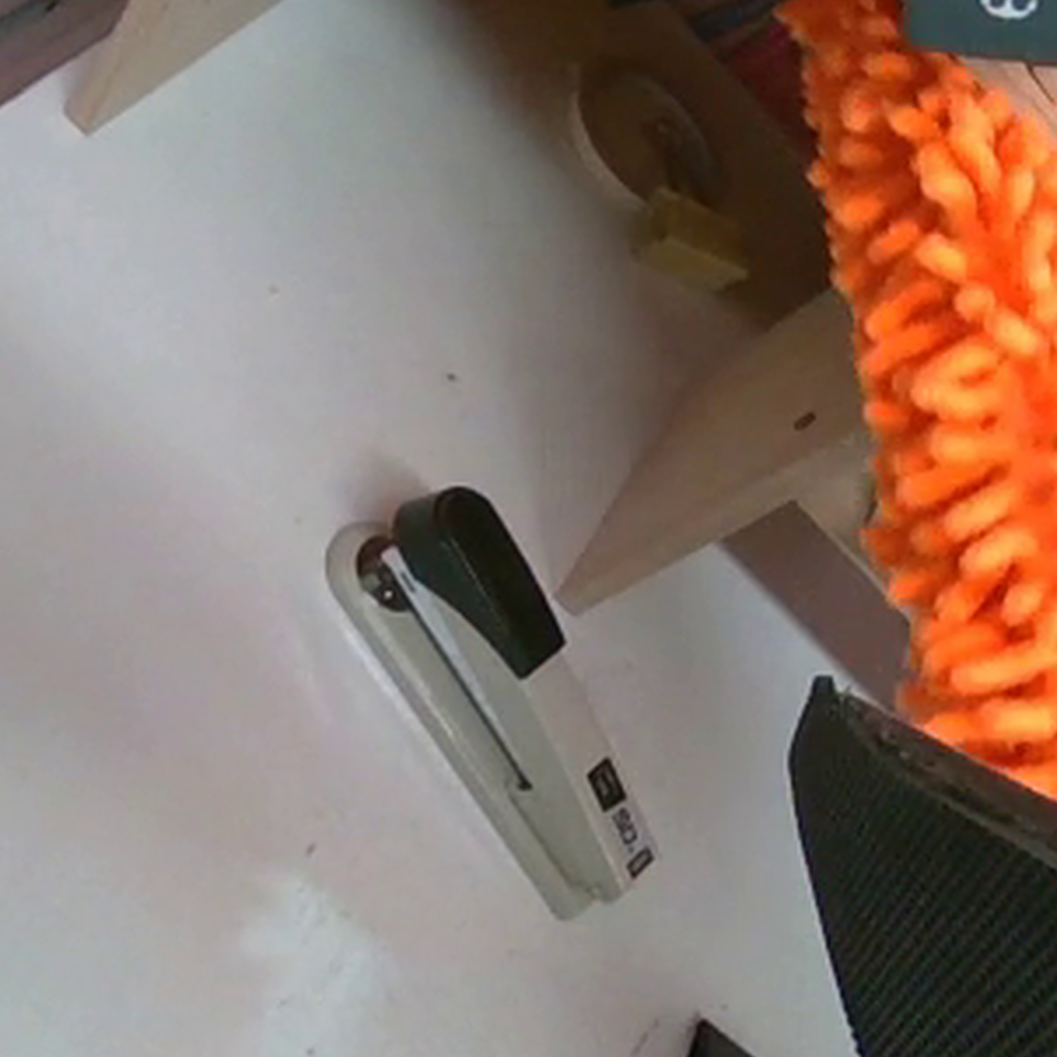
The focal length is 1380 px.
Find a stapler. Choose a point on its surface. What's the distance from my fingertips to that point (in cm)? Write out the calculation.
Where the fingertips would meet: at (361, 720), depth ≈ 14.9 cm
Stapler: at (435, 589), depth ≈ 44.2 cm
Ahead = object depth − fingertip depth = 44.2 − 14.9 = 29.3 cm
Right of the fingertips ≈ 2.0 cm
Down from the fingertips ≈ -0.7 cm
Distance = √(ahead² + right² + down²) = √(29.3² + 2.0² + (-0.7)²) = 29.4 cm
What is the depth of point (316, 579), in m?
0.47
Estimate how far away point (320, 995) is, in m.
0.41
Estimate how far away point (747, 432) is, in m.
0.49
